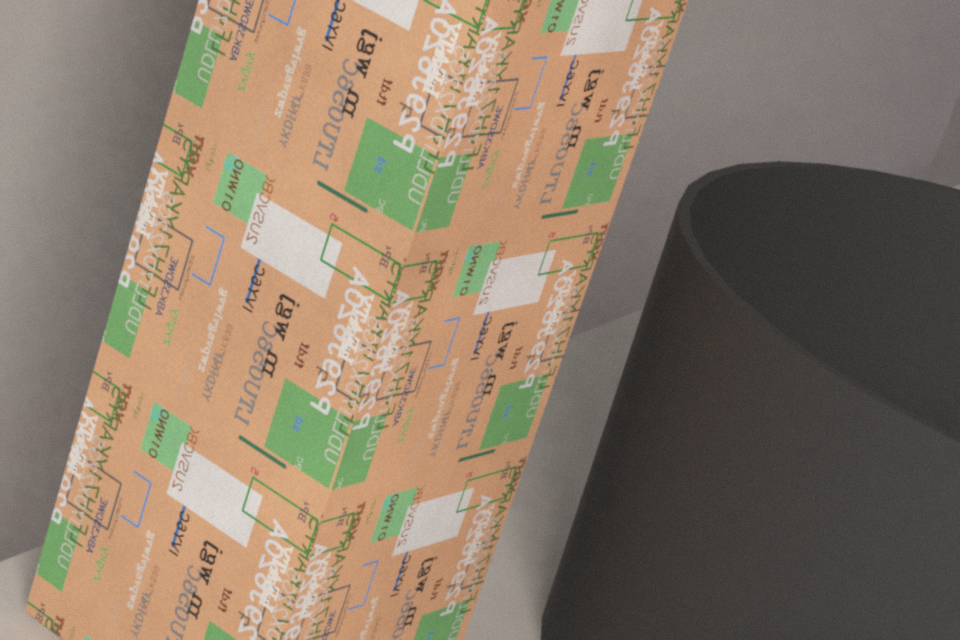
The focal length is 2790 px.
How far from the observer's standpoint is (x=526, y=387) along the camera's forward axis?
2.024 feet

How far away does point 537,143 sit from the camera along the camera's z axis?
57.2cm

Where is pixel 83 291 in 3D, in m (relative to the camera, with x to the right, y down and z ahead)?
(-0.111, -0.008, 0.783)

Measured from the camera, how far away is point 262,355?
22.76 inches

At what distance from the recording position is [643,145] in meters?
1.094

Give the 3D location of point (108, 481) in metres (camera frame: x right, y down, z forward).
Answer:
(-0.081, 0.035, 0.609)

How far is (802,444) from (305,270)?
115 millimetres

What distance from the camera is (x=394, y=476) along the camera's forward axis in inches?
23.20

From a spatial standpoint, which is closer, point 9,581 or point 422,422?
point 422,422

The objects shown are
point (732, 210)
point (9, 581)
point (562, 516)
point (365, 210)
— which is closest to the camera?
point (365, 210)

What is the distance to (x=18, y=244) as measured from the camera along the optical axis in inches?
29.29

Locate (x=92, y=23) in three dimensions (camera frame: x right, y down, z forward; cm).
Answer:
(-10.1, -7.7, 72.7)

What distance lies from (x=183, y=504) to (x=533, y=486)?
19.9 cm

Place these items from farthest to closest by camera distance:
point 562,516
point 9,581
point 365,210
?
point 562,516 > point 9,581 > point 365,210

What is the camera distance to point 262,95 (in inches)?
22.43

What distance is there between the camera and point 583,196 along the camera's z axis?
59.7 centimetres

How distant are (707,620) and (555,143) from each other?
11.8cm

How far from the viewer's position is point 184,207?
0.586 meters

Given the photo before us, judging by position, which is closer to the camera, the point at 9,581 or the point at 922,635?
the point at 922,635

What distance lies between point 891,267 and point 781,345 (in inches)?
6.46

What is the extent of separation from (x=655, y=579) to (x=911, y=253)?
0.164 m

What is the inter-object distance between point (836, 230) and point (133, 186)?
0.196 meters
